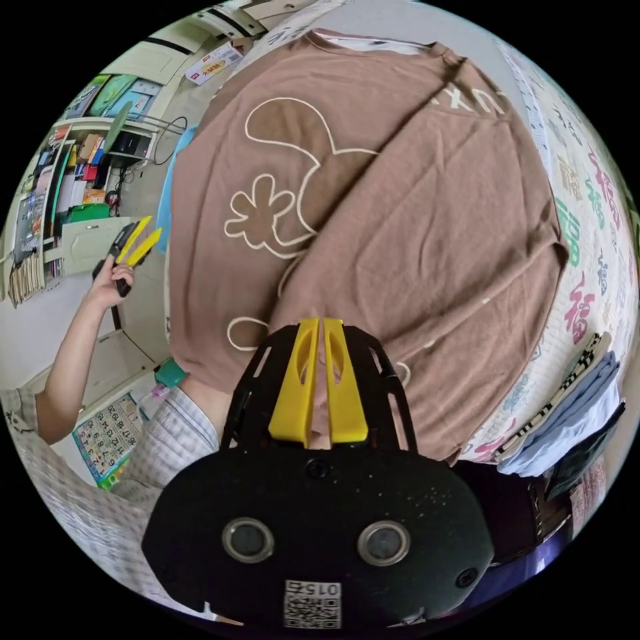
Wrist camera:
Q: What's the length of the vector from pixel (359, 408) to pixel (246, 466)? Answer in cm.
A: 4.4 centimetres
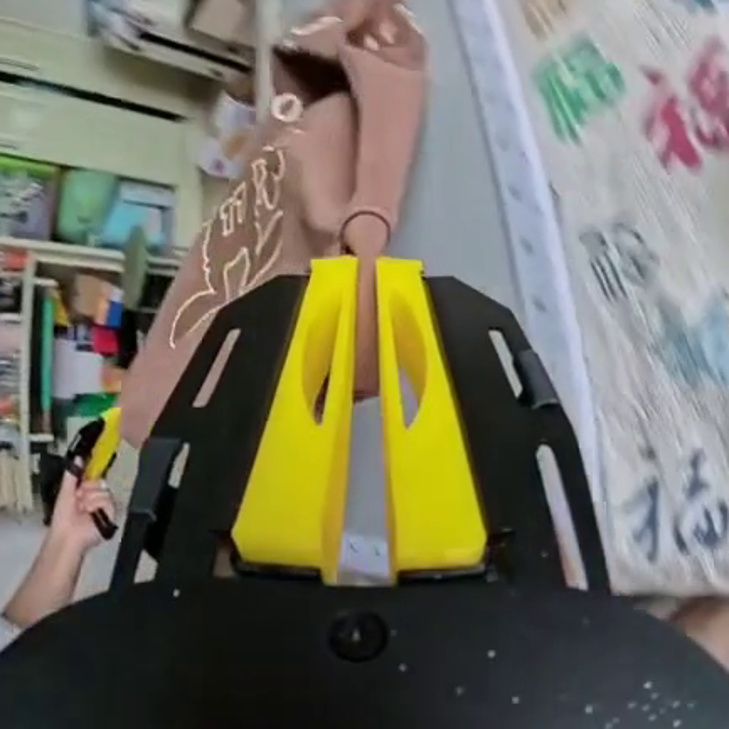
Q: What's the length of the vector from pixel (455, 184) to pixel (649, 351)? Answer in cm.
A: 28.9 centimetres
